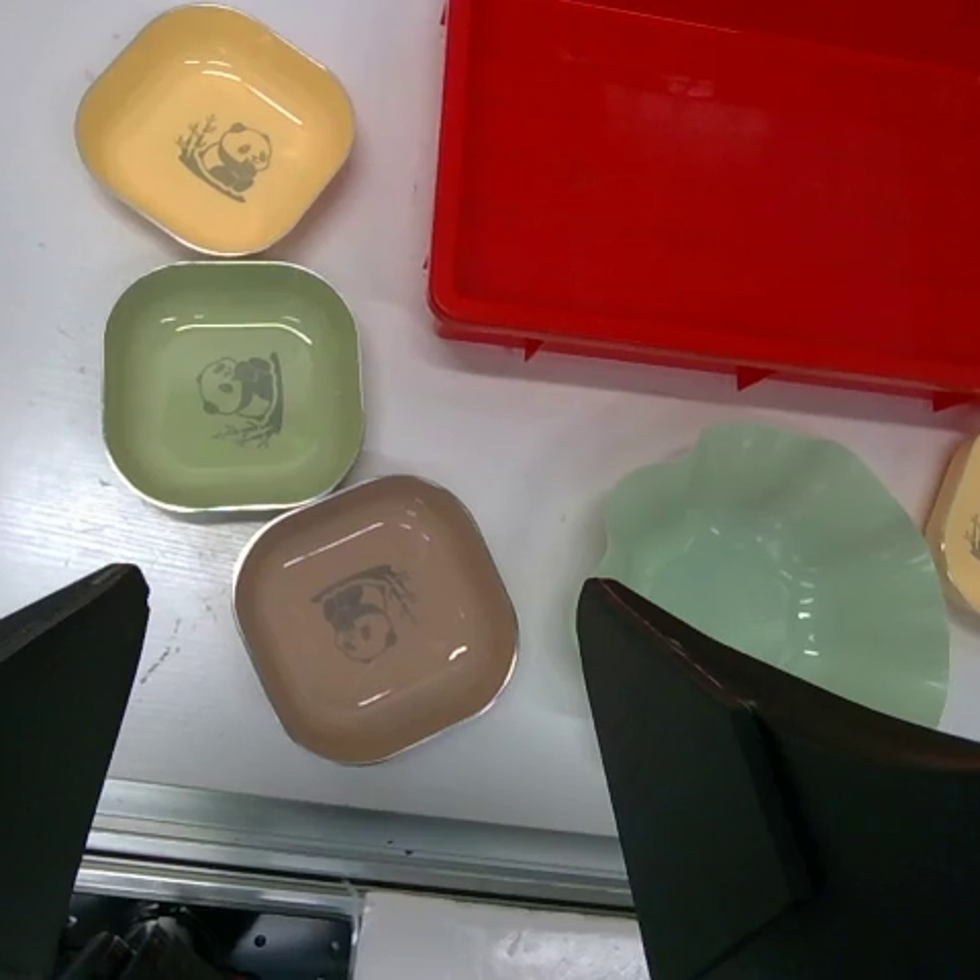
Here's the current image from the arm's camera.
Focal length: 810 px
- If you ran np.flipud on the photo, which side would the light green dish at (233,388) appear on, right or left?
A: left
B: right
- A: left
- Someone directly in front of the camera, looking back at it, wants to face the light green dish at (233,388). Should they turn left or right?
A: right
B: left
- A: right
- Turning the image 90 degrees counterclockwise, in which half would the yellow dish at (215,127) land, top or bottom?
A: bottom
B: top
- A: bottom
